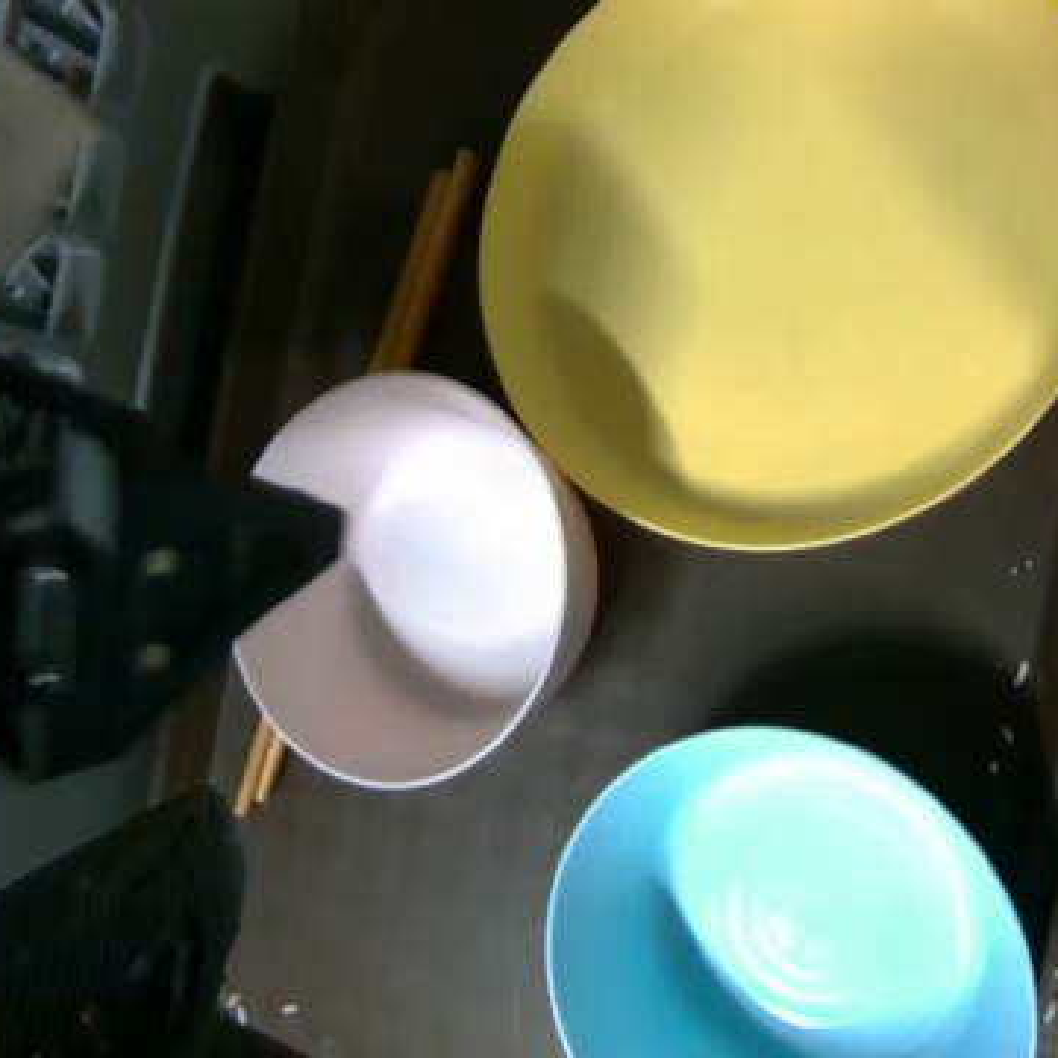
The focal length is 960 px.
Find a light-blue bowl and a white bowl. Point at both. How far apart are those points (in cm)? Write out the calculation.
Light-blue bowl: pixel (786, 915), depth ≈ 27.0 cm
White bowl: pixel (401, 662), depth ≈ 32.2 cm
Offset across the image ≈ 13.9 cm
Depth offset = 32.2 - 27.0 = 5.2 cm
Straight-line distance = sqrt(offset across the image^2 + depth offset^2) = sqrt(13.9^2 + 5.2^2) = 14.8 cm
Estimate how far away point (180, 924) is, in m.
0.084
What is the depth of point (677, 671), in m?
0.290
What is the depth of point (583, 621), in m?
0.276
